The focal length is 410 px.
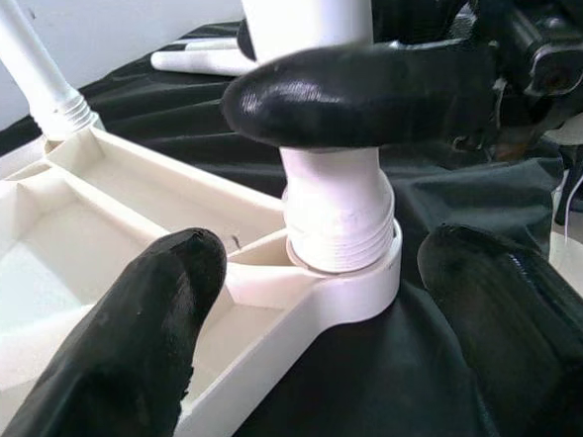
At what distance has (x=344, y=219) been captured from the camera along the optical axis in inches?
5.77

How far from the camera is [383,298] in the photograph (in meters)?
0.172

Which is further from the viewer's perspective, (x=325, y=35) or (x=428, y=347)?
(x=428, y=347)

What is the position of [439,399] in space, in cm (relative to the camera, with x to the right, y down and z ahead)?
(5.5, 6.8, 14.7)

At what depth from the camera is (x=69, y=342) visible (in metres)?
0.062

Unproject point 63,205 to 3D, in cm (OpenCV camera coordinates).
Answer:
(-15.6, -0.9, 27.0)

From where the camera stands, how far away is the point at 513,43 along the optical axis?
9.0 centimetres

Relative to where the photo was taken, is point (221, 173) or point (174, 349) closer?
point (174, 349)

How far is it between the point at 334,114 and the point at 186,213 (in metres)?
0.177

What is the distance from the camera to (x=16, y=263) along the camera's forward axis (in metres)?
0.239

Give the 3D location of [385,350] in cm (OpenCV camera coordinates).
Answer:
(4.0, 5.6, 16.7)

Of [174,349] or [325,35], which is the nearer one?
[174,349]

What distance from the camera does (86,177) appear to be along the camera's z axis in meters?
0.289

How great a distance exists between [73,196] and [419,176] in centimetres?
23.3

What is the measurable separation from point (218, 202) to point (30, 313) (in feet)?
0.367

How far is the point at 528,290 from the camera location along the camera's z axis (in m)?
0.066

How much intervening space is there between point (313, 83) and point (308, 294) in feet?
0.296

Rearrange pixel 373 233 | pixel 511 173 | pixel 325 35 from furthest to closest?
pixel 511 173 > pixel 373 233 > pixel 325 35

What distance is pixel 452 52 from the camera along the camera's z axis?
0.086m

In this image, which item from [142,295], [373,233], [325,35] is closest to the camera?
[142,295]

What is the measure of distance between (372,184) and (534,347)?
0.089 meters

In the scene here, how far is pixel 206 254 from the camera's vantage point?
0.088 meters

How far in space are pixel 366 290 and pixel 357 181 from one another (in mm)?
50
